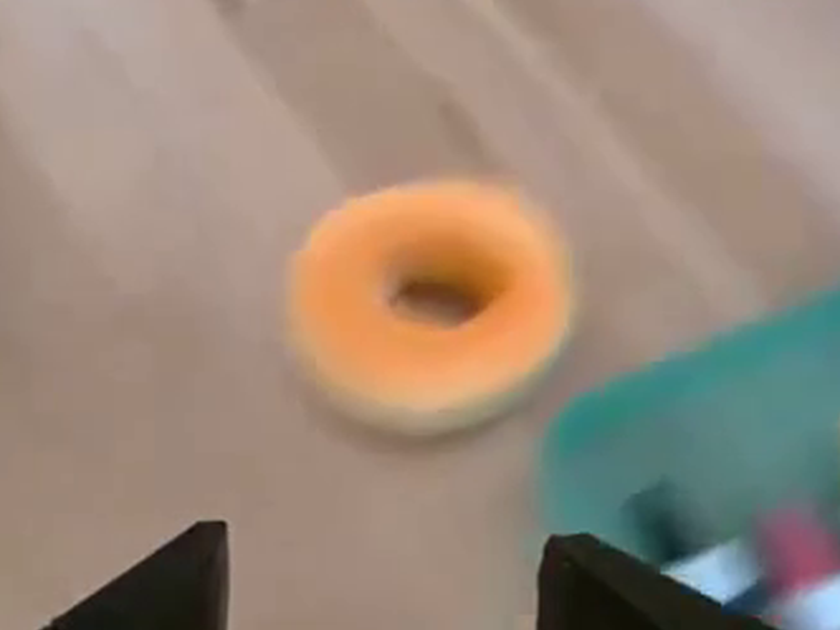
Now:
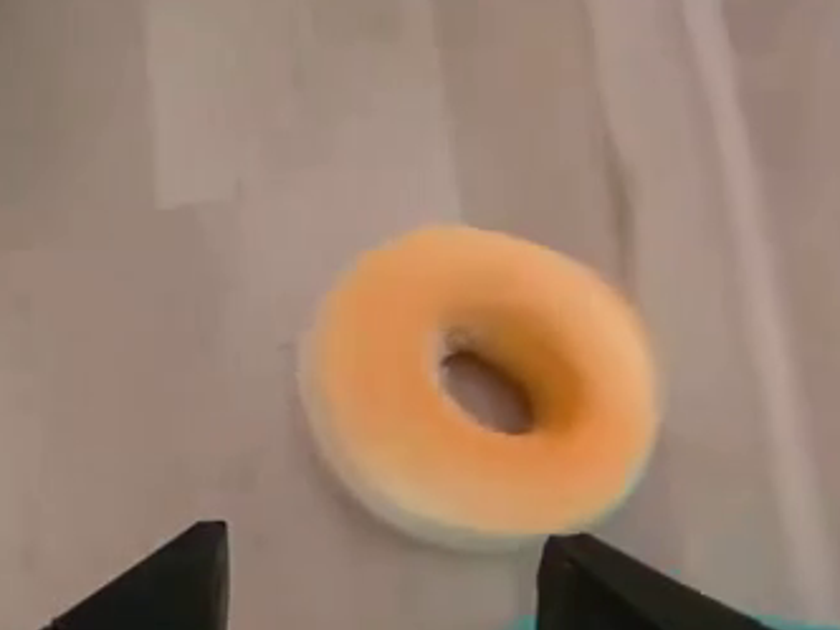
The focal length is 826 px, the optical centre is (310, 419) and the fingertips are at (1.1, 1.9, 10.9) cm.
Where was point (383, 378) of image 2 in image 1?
[359, 330]
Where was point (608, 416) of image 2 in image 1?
[527, 273]
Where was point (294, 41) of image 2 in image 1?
[159, 126]
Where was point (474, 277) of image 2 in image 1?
[385, 232]
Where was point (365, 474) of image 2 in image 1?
[374, 403]
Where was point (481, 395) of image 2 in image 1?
[434, 305]
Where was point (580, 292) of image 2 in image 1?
[463, 198]
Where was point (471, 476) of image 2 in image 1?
[451, 365]
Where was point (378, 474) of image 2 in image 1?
[384, 398]
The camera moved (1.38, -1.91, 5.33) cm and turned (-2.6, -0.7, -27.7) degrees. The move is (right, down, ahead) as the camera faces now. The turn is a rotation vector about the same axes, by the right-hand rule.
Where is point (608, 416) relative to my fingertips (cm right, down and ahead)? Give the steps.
Match in image 1: (527, 273)
Lens distortion: small
Without the rotation = (527, 273) rotated by (2.6, 0.7, 27.7) degrees = (591, 357)
Parallax in y = 357 - 416 = -59 px
Pixels from centre = 357 - 419 = -62 px
Depth = (focal length · move down - pixels from centre · move ahead) / parallax = (826 · (-1.91) - (-62) · 5.33) / (-59) = (-1577.66 - (-330.46)) / (-59) = -1247.2 / (-59) = 21.1 cm
Right of the camera = (x - centre x) · depth / focal length = (608 - 310) · 21.1 / 826 = 7.6 cm
Down from the camera = (y - centre y) · depth / focal length = (416 - 419) · 21.1 / 826 = -0.1 cm
Offset = (right, down, depth) - fingertips = (7.6, -0.1, 21.1) - (1.1, 1.9, 10.9) = (6.5, -2.0, 10.2) cm
Between the fingers? no
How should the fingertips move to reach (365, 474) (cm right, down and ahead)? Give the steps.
Match in image 1: (374, 403)
Lens distortion: small
Without the rotation = (374, 403) rotated by (2.6, 0.7, 27.7) degrees = (393, 401)
Parallax in y = 401 - 474 = -73 px
Pixels from centre = 401 - 419 = -18 px
Depth = (focal length · move down - pixels from centre · move ahead) / parallax = (826 · (-1.91) - (-18) · 5.33) / (-73) = (-1577.66 - (-95.94)) / (-73) = -1481.72 / (-73) = 20.3 cm
Right of the camera = (x - centre x) · depth / focal length = (365 - 310) · 20.3 / 826 = 1.4 cm
Down from the camera = (y - centre y) · depth / focal length = (474 - 419) · 20.3 / 826 = 1.4 cm
Offset = (right, down, depth) - fingertips = (1.4, 1.4, 20.3) - (1.1, 1.9, 10.9) = (0.3, -0.5, 9.4) cm
Between the fingers? no
